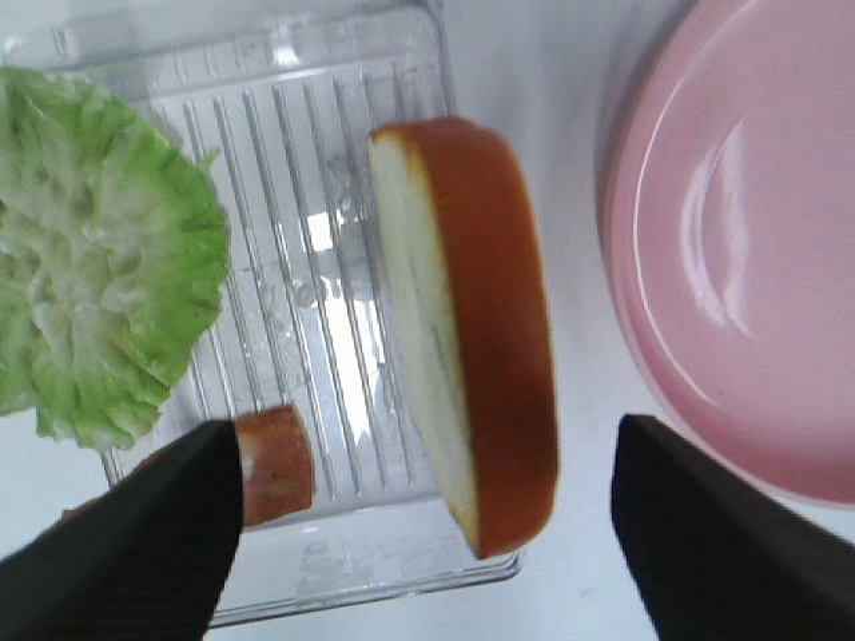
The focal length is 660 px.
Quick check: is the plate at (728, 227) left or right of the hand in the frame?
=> Right.
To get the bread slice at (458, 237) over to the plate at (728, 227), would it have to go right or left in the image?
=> Right.
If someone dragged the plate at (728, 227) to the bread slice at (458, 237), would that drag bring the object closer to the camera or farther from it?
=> Closer.
